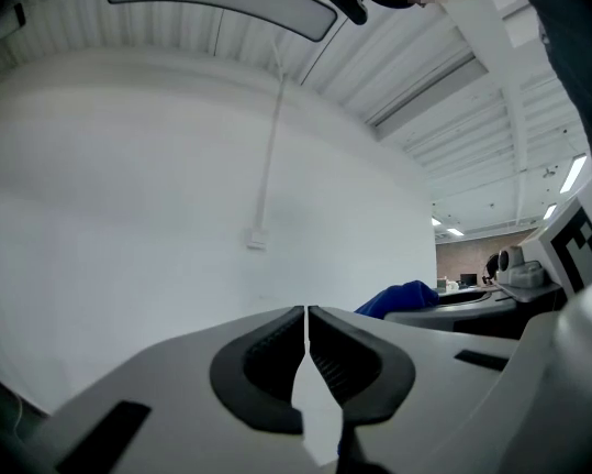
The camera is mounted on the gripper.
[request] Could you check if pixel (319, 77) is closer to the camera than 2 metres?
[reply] Yes
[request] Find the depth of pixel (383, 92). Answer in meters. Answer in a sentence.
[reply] The distance between the lens and pixel (383, 92) is 0.966 metres.
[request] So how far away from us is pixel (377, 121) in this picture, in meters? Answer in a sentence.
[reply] From the look of it, pixel (377, 121) is 1.259 metres from the camera.
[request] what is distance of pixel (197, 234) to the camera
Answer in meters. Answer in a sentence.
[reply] The distance from the camera to pixel (197, 234) is 0.640 metres.
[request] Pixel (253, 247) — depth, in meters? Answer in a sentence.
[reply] From the lens, pixel (253, 247) is about 0.735 metres away.
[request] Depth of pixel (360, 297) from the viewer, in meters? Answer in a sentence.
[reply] In this image, the depth of pixel (360, 297) is roughly 0.959 metres.
